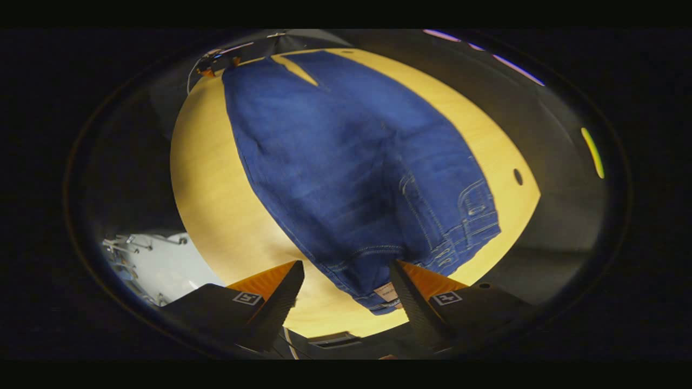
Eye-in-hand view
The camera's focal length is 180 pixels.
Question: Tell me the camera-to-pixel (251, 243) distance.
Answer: 6.8 in.

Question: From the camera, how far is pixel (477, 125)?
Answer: 11.2 in.

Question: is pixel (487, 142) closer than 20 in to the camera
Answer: Yep.

